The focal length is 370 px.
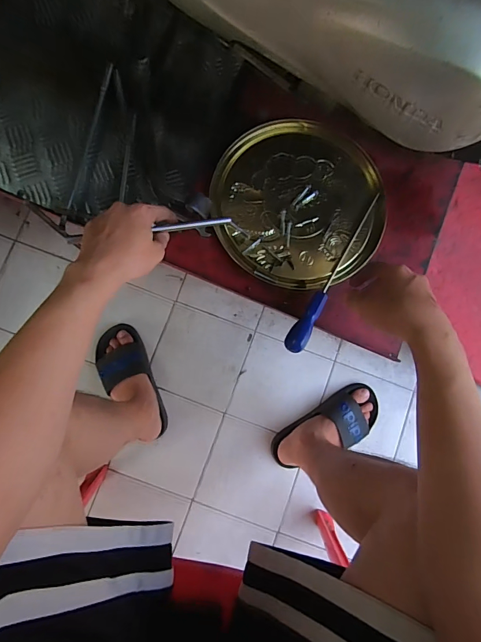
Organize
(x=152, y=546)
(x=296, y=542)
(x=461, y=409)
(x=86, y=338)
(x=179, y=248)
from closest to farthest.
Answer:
(x=461, y=409) → (x=86, y=338) → (x=152, y=546) → (x=179, y=248) → (x=296, y=542)

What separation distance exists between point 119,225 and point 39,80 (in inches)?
15.40

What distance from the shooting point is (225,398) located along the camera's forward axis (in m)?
0.831

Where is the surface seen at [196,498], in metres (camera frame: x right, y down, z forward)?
(-0.095, 0.386, 0.794)

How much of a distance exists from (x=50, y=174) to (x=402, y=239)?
54.3 cm

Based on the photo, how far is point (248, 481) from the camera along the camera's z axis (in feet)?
2.633

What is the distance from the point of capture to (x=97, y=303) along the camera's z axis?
1.134 feet

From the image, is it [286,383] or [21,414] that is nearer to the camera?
[21,414]

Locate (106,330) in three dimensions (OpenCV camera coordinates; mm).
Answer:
(-303, 22, 829)

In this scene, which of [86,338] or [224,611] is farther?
[224,611]

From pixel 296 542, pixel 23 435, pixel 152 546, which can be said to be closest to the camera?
pixel 23 435

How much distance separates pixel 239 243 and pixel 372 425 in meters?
0.536

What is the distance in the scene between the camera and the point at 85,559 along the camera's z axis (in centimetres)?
34.1

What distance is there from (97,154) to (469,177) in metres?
0.734

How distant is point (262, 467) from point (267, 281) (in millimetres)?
468

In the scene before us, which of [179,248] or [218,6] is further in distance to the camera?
[179,248]

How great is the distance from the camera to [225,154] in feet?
1.852

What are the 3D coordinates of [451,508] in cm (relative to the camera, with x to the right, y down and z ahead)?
(16.4, 14.6, 28.5)

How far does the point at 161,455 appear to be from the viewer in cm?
81.9

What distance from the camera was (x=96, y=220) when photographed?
1.347 ft

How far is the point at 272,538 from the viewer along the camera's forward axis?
0.793 metres

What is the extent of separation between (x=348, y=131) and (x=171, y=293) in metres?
0.502

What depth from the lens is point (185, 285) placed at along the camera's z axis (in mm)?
867
